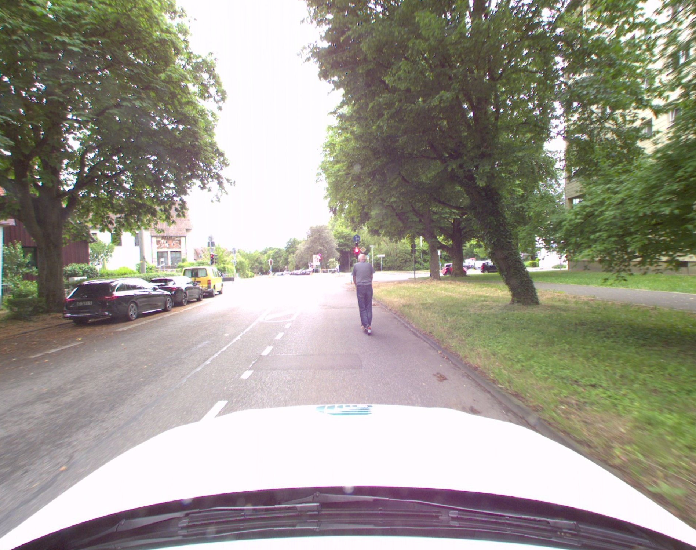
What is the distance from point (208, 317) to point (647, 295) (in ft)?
45.4

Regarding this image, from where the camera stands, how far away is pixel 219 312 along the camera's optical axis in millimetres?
13408

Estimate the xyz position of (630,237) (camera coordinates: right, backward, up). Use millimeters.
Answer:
(4144, -5330, 548)

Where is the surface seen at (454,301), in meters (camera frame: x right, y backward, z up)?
(3.42, -11.57, -0.84)

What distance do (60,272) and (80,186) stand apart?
313cm

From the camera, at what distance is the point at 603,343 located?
18.1 ft

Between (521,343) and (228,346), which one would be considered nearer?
(521,343)

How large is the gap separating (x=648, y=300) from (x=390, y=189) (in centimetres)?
765

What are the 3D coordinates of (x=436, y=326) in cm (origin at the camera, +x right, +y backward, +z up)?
(193, -786, -111)

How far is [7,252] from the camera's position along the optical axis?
17057 millimetres

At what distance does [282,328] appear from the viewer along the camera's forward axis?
9159mm

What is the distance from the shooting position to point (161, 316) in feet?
41.6

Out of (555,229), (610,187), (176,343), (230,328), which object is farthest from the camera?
(230,328)

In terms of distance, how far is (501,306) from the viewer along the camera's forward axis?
9.78 metres

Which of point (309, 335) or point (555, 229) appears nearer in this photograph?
point (555, 229)

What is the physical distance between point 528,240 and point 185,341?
282 inches

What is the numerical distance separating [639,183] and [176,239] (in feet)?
208

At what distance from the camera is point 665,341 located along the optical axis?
5533 millimetres

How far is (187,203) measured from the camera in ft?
43.8

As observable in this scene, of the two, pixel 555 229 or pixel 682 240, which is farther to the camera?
pixel 555 229

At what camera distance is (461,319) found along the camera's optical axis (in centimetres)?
831

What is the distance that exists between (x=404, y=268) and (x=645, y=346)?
2203 inches

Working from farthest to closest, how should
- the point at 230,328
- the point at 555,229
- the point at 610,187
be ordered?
the point at 230,328 > the point at 555,229 > the point at 610,187
